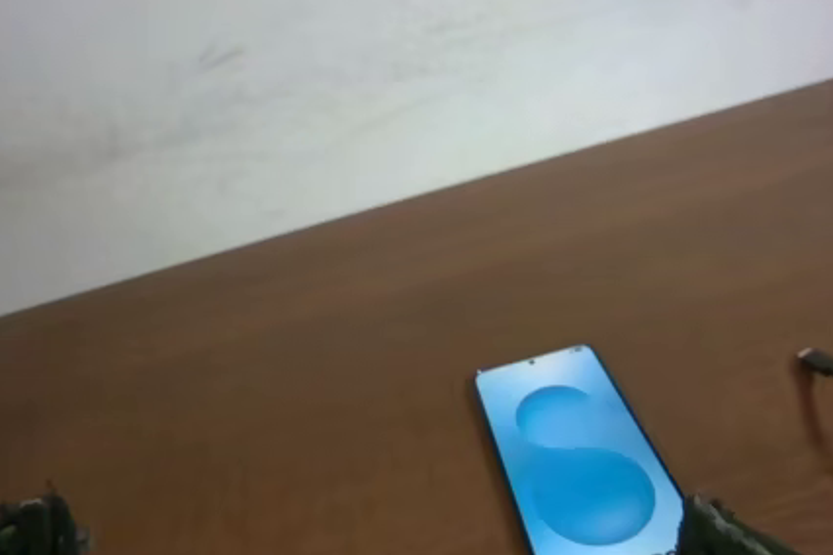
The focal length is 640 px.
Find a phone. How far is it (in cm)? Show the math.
Position in the image: (597, 497)
Endpoints: (516, 506), (657, 459)
Size in pixels = √((657 − 516)² + (506 − 459)²) = 149 px
True size ≈ 7.3 cm
Depth = focal length × true size ÷ size in pixels = 640 × 7.3 ÷ 149 = 31.4 cm
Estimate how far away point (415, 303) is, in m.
0.48
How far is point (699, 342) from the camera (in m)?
0.38
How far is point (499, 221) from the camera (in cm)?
54.4
